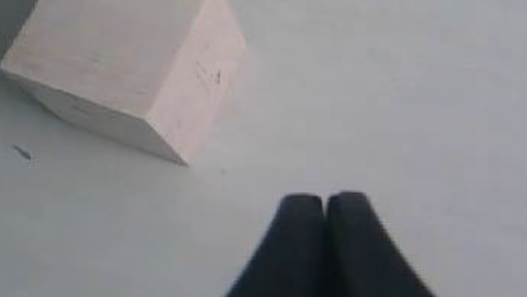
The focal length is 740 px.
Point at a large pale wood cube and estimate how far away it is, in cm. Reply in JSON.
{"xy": [127, 47], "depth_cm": 35.0}
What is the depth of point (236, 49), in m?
0.417
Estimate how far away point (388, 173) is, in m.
0.392
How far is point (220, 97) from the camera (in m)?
0.418
